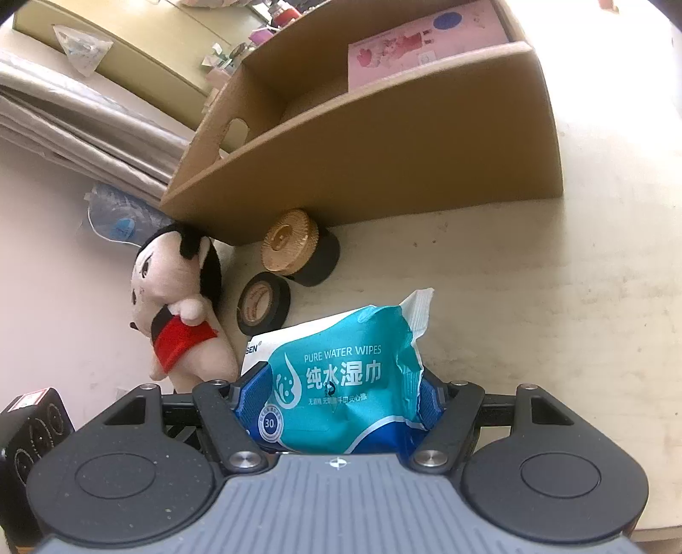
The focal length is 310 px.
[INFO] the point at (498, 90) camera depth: 4.2 inches
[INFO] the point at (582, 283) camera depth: 5.5 inches
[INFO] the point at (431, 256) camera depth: 8.4 inches
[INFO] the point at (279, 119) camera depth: 17.1 inches
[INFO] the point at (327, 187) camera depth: 8.7 inches
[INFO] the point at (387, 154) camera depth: 6.8 inches
